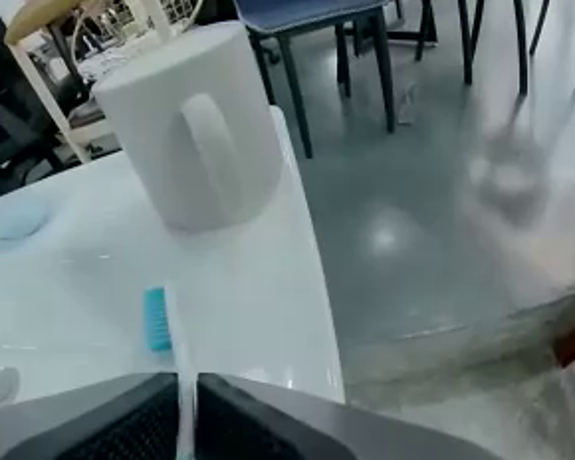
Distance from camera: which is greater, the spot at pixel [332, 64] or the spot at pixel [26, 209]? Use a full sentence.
Of the spot at pixel [332, 64] and the spot at pixel [26, 209], the more distant from the viewpoint is the spot at pixel [332, 64].
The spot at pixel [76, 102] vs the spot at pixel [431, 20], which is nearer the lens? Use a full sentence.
In this photo, of the spot at pixel [76, 102] and the spot at pixel [431, 20], the one closer to the camera is the spot at pixel [76, 102].
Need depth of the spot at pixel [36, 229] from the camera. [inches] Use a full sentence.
Relative to the camera, the spot at pixel [36, 229] sits at a depth of 8.1 inches.
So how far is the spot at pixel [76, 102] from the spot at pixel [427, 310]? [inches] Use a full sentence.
The segment joining the spot at pixel [76, 102] and the spot at pixel [427, 310] has a length of 52.1 inches.
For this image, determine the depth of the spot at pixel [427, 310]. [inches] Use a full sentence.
From where the picture was taken, the spot at pixel [427, 310] is about 25.9 inches away.
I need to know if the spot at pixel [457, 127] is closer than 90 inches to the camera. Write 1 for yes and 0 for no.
1
